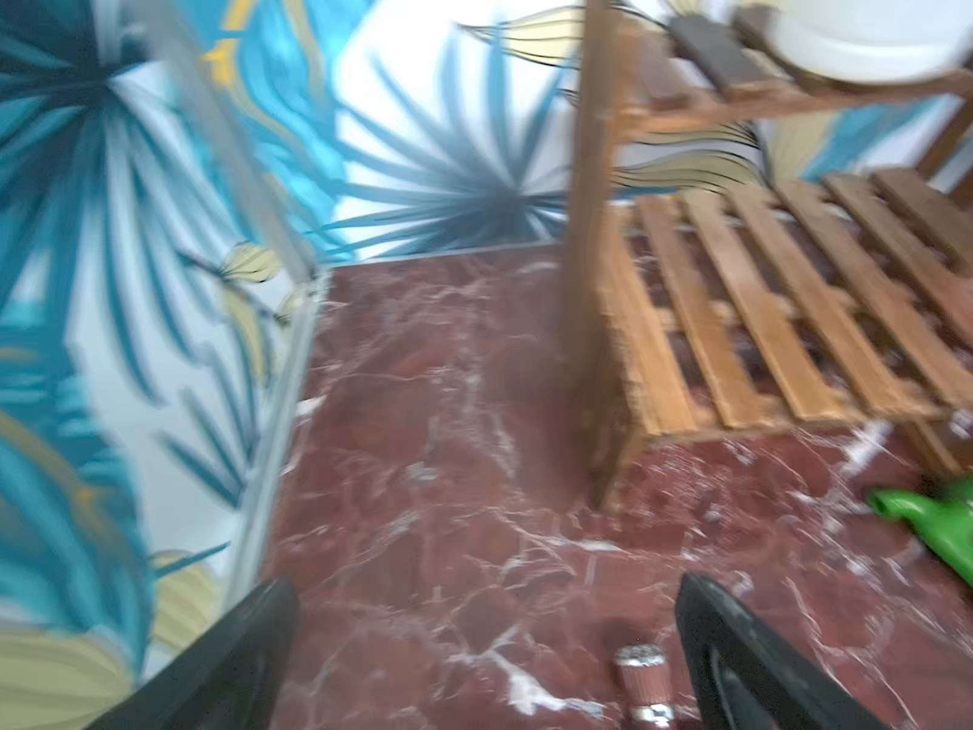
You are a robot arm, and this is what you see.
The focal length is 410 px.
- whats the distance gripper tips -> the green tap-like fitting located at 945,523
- ~42cm
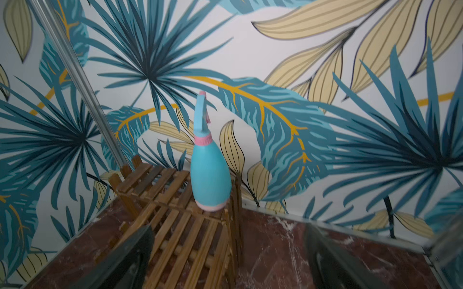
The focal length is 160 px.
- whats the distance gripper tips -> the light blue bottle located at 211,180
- ~20cm
